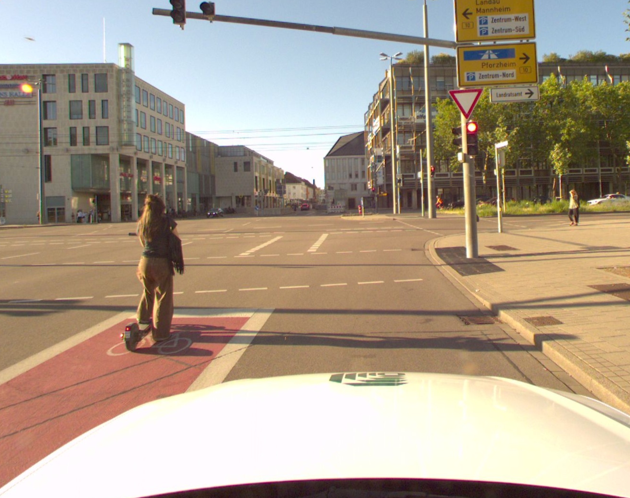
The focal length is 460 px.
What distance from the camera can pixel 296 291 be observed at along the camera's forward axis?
7.90m

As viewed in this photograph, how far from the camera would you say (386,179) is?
215 ft

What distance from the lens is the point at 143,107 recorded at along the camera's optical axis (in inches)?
2819

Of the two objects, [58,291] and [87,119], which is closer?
[58,291]

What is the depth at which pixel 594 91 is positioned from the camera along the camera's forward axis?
50.0 meters

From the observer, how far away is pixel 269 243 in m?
16.7

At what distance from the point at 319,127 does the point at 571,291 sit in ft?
94.4

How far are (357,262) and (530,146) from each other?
62.1 m

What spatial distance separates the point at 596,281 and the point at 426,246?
6998mm

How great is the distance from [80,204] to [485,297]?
69.5 meters

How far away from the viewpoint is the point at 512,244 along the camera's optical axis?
13.2 meters

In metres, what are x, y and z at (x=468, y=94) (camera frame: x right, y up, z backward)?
(3.74, 3.69, -10.57)

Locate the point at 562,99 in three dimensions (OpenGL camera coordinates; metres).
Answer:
(36.13, 21.33, -62.00)

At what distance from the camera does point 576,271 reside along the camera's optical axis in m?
7.98

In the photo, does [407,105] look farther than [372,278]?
Yes

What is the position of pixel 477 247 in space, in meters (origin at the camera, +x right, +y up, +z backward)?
(4.73, 0.04, -12.99)

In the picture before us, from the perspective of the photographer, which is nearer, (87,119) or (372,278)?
(372,278)

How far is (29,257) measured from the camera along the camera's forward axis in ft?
47.9

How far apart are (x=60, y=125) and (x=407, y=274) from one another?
66848 millimetres

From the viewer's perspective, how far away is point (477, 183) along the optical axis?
212 ft

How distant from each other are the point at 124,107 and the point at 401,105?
38067mm

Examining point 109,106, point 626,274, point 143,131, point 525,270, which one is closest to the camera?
point 626,274

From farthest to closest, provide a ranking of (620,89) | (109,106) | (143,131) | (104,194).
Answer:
(104,194), (143,131), (109,106), (620,89)
